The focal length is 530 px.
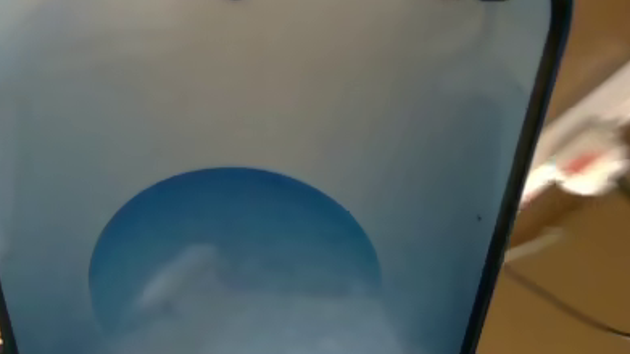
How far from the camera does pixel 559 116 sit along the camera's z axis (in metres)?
0.465

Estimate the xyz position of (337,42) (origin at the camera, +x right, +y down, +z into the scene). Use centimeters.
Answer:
(0.2, -1.6, 6.2)

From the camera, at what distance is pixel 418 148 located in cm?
6.8

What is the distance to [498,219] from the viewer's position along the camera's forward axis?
2.91 inches

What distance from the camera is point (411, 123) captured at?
67 mm

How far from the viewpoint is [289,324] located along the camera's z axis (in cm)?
7.9

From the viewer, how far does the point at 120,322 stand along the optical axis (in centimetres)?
7.6

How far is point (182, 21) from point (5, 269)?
0.044m

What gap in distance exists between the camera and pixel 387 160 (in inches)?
2.71

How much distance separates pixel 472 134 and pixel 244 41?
0.030 meters

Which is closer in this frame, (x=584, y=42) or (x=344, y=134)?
(x=344, y=134)

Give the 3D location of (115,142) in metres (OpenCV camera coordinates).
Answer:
(-0.025, -0.004, 0.064)

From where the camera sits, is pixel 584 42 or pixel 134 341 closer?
pixel 134 341

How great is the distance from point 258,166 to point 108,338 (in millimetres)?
37

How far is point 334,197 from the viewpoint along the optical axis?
0.071 metres

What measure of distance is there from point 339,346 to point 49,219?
47 millimetres

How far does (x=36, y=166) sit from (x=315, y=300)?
0.142 feet

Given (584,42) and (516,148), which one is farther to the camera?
(584,42)

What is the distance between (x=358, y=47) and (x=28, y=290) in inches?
2.27

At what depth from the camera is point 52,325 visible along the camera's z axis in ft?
0.246

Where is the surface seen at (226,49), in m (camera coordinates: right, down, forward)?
(-0.011, -0.015, 0.061)
